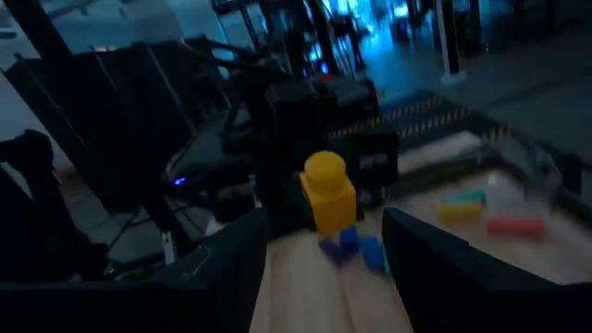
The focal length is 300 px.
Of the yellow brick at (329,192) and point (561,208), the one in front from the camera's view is the yellow brick at (329,192).
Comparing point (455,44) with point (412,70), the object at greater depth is point (412,70).
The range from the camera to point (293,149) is 0.30 metres.
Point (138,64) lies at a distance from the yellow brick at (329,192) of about 3.89 metres.
